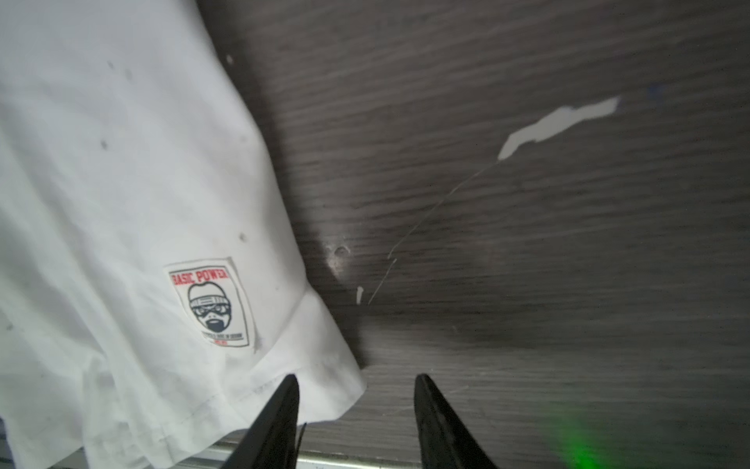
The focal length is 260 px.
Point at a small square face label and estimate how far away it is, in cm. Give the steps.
Location: (207, 285)
Edge pixels: (197, 260), (230, 346)
Span in the image = sqrt((230 - 197)^2 + (346 - 260)^2) = 92 px
Real span: about 3.8 cm
Distance from the camera = focal length * real span / span in the image = 260 * 3.8 / 92 = 10.7 cm
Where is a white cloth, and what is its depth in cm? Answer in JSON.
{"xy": [139, 191], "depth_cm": 9.7}
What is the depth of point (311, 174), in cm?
10.0
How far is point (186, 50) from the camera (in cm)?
8.0
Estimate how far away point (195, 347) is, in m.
0.124
